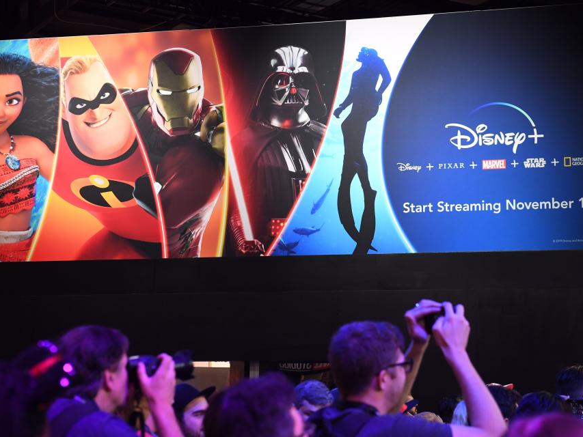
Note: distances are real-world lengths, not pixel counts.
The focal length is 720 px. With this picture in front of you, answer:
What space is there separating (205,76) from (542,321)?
331 cm

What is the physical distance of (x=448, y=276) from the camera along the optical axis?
539 centimetres

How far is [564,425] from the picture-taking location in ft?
3.34

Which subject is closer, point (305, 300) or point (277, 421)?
point (277, 421)

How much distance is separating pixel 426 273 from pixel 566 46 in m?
2.06

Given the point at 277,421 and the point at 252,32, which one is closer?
the point at 277,421

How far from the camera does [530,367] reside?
5.18 m

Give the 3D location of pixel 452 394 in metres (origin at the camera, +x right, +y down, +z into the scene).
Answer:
(1.18, 1.30, 5.30)

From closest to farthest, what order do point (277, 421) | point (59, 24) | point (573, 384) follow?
1. point (277, 421)
2. point (573, 384)
3. point (59, 24)

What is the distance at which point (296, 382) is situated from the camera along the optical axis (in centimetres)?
643

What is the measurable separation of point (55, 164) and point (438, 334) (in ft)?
16.7

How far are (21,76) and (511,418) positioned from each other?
206 inches

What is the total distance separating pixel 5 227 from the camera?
6.19 m

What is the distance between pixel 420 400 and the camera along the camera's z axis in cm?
532

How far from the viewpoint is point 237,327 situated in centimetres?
559

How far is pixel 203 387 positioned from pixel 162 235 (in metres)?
1.37

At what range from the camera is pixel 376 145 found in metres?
5.73

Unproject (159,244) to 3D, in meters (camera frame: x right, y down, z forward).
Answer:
(-1.09, 0.21, 5.99)

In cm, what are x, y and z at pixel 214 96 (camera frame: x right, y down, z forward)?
(-64, -102, 602)

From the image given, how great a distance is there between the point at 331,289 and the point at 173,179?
64.0 inches

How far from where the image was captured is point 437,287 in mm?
5396

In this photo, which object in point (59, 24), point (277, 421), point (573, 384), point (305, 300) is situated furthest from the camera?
point (59, 24)
